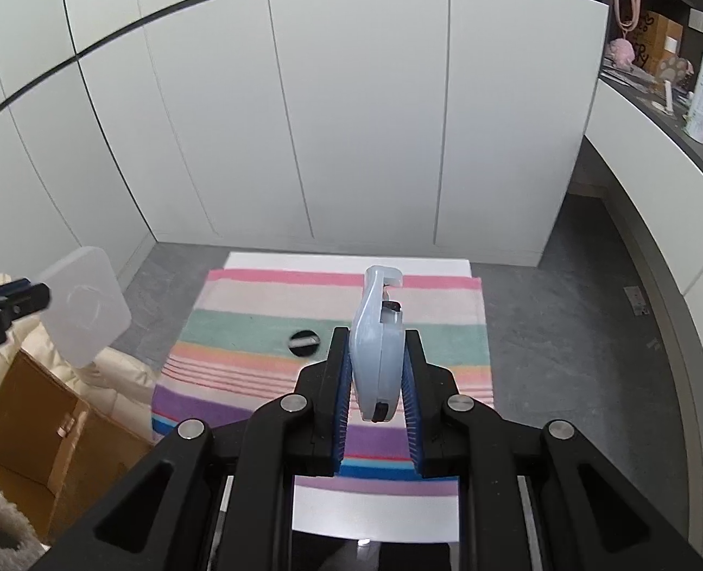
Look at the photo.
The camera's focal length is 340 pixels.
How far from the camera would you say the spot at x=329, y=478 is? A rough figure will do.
I'd estimate 44 centimeters.
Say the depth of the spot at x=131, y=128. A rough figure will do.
Around 101 centimeters.
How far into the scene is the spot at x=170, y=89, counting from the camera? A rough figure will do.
Estimated at 86 centimeters.
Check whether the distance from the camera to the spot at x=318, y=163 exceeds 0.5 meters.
yes
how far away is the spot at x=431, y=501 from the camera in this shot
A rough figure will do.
It's about 41 centimeters away.
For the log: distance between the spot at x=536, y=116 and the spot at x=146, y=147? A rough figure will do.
That's roughly 139 centimeters.
